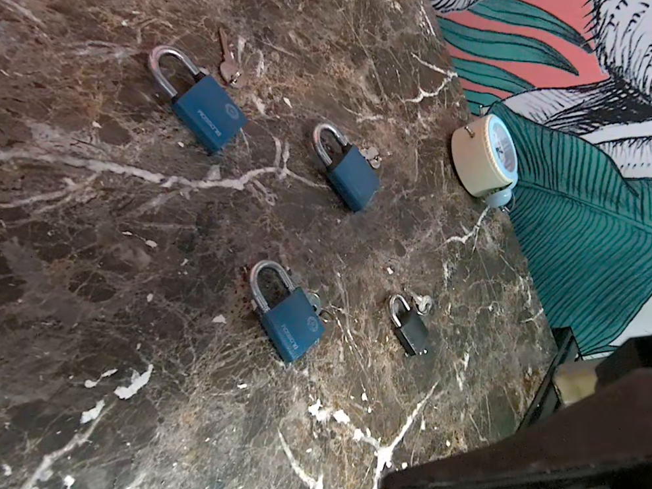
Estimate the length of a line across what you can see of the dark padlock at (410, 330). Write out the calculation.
True span: about 5.7 cm
Edge pixels: (393, 295), (422, 354)
Span in the image = sqrt((422 - 393)^2 + (354 - 295)^2) = 66 px
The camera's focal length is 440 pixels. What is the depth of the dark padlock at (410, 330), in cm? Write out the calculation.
Distance from the camera = focal length * true span / span in the image = 440 * 5.7 / 66 = 38.0 cm
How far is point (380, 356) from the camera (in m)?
0.37
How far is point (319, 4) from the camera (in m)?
0.42
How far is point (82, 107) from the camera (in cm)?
23.8
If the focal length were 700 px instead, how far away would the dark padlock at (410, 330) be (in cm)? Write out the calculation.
Distance from the camera = focal length * true span / span in the image = 700 * 5.7 / 66 = 60.5 cm
